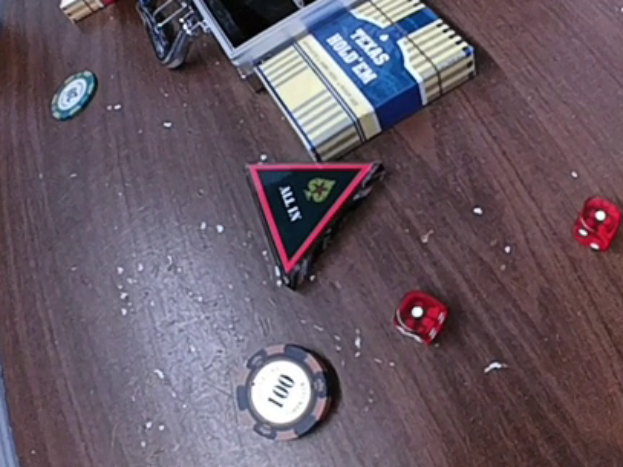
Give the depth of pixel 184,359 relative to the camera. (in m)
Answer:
0.231 meters
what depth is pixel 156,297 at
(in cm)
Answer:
24.9 centimeters
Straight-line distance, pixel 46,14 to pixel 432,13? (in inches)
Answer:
14.2 inches
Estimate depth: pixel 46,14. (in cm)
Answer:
40.9 centimeters
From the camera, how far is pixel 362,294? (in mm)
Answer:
217 millimeters
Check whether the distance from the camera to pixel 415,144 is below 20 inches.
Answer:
yes
